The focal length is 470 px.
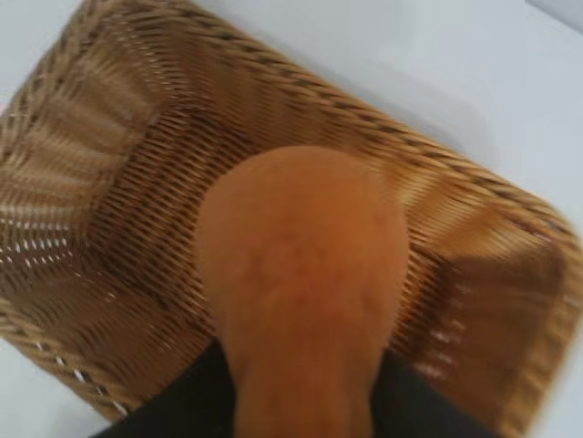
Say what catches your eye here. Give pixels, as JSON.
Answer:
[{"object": "orange", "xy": [301, 265]}]

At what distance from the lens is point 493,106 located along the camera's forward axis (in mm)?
223

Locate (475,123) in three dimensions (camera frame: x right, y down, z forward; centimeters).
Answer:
(8.6, -4.0, 22.2)

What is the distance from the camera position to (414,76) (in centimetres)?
22.7

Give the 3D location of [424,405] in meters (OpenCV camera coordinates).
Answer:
(0.020, 0.031, 0.073)

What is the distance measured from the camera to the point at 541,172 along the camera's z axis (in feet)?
0.71

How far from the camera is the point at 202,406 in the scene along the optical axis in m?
0.07

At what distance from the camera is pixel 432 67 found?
0.747 ft

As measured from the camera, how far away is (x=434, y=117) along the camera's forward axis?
224 mm

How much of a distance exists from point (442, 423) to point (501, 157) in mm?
178

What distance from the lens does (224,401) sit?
0.238ft

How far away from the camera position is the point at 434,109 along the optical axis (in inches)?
8.82
